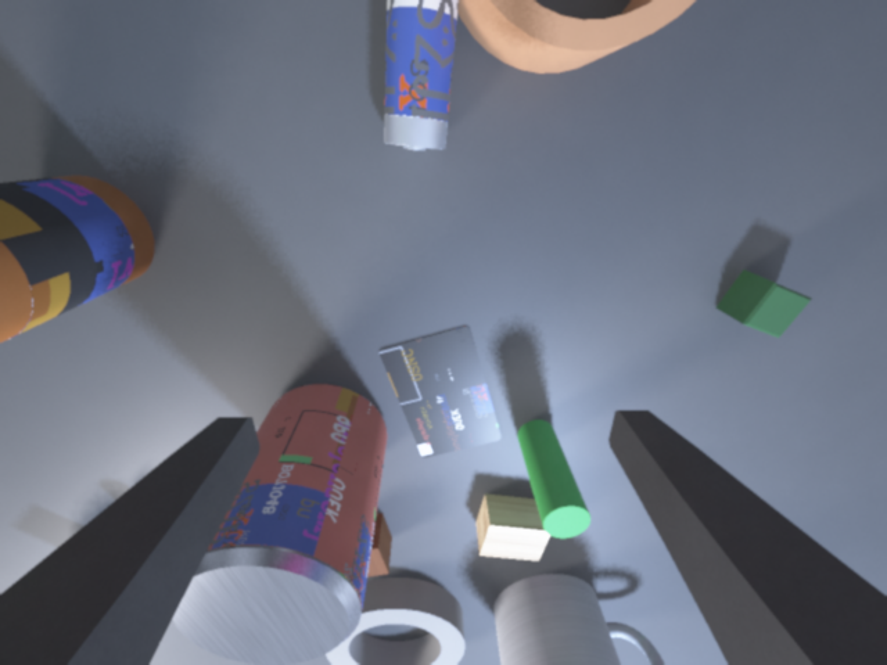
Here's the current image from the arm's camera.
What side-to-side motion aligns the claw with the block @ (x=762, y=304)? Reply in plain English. Probably 161 mm to the right.
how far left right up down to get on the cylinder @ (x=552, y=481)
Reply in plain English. The move is 61 mm to the right and 90 mm down.
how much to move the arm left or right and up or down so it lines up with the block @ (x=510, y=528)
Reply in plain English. Roughly 48 mm to the right and 158 mm down.
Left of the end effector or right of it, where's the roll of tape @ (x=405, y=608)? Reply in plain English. From what I can see, left.
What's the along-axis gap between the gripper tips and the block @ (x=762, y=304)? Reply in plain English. 90 mm ahead.
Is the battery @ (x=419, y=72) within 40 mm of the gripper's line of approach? no
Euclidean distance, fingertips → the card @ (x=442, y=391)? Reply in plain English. That's about 130 mm.
